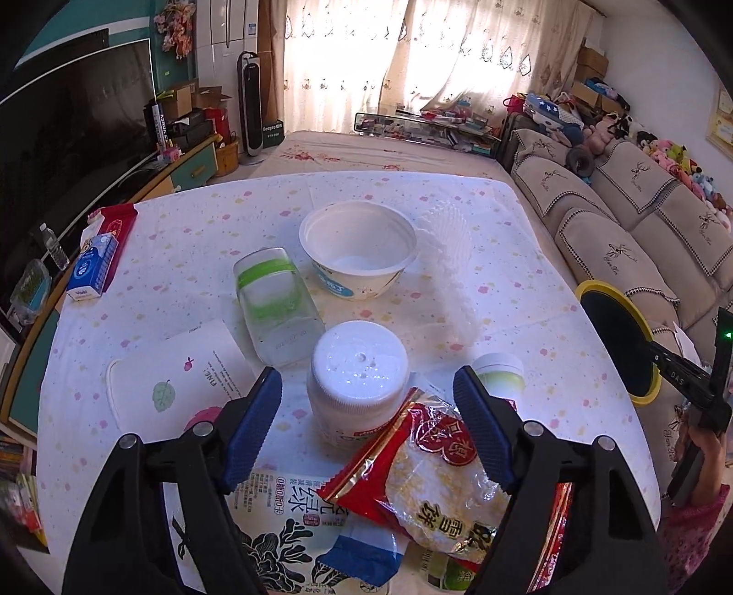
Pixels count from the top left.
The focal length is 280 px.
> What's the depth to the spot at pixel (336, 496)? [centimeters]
It's about 9.3 cm away.
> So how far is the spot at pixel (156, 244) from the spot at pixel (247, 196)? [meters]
Straight line: 0.123 m.
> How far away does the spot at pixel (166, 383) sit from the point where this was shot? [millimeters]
Somewhere near 114 mm.
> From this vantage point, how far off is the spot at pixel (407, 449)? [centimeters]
Depth: 11.2 cm.
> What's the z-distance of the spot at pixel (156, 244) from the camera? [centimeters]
Close to 25.4 cm.
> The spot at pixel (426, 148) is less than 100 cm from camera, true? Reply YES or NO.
NO
